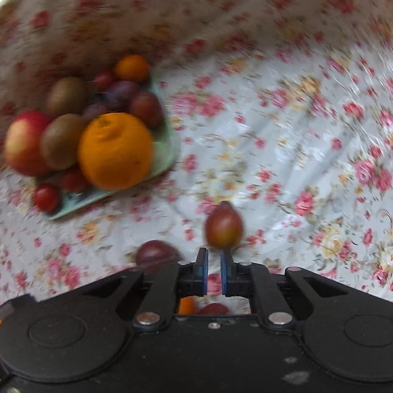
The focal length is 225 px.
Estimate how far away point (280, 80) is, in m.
0.216
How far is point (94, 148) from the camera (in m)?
0.147
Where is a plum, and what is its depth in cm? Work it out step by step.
Location: (224, 226)
Opposite edges: (204, 225), (243, 225)
Apparent size = 243 - 204 = 39 px
Actual size ≈ 3.1 cm
Distance = focal length × actual size / apparent size = 225 × 3.1 / 39 = 17.9 cm
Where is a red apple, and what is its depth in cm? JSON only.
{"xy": [25, 145], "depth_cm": 15.3}
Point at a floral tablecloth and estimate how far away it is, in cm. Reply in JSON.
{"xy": [315, 151], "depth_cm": 20.3}
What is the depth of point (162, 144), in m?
0.205
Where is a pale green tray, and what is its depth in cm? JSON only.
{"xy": [164, 142], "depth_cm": 20.5}
